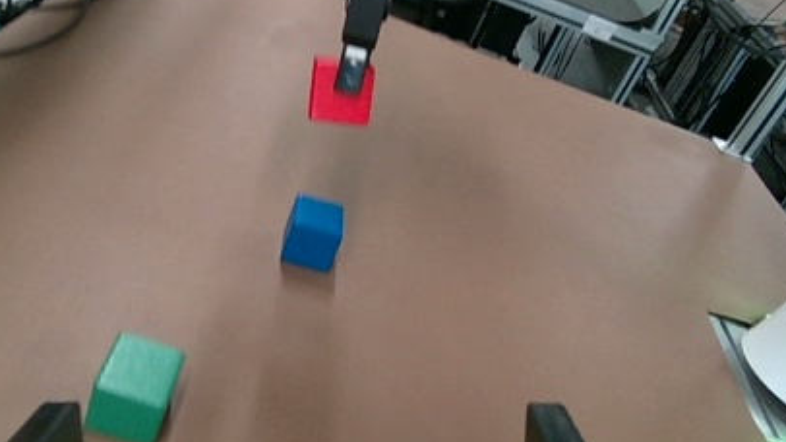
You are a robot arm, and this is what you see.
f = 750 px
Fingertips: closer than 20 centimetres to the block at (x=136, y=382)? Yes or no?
no
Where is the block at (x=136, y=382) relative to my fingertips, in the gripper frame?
left 13.6 centimetres / down 13.3 centimetres / forward 32.6 centimetres
